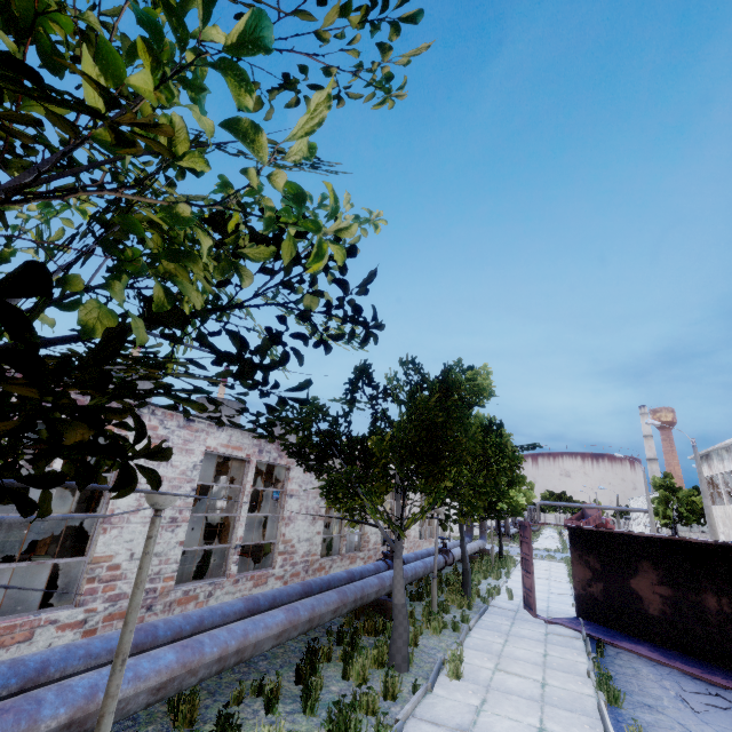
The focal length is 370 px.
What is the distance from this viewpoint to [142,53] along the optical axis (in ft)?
3.71

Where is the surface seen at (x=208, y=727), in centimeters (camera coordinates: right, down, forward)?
(-237, 546, 552)

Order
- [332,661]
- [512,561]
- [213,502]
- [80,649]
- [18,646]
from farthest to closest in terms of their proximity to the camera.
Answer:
[213,502]
[512,561]
[332,661]
[18,646]
[80,649]

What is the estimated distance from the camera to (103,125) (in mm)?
1676

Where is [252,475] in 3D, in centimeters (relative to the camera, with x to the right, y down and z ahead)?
(-339, 325, 1091)

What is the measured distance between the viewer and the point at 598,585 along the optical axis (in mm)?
12469

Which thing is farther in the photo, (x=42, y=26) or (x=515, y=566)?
(x=515, y=566)

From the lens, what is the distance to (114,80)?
3.81 feet

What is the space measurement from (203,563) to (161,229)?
437 inches

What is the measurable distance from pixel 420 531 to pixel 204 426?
22278 mm

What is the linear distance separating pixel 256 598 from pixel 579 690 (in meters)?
7.10

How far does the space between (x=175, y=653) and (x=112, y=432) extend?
4415mm

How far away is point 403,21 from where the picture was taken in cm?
189

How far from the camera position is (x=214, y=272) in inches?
64.6

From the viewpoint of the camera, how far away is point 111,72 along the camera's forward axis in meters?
1.15

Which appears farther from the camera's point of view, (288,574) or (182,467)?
(288,574)

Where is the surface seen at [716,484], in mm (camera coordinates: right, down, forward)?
(33613, 11351, 35094)

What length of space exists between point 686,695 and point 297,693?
27.1ft

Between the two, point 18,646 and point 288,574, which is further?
point 288,574

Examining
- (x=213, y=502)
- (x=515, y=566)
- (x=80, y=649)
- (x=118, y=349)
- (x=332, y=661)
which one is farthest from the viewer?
(x=213, y=502)

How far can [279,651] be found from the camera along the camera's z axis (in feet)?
27.5

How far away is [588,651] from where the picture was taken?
31.7ft

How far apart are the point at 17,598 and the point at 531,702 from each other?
10.1 m
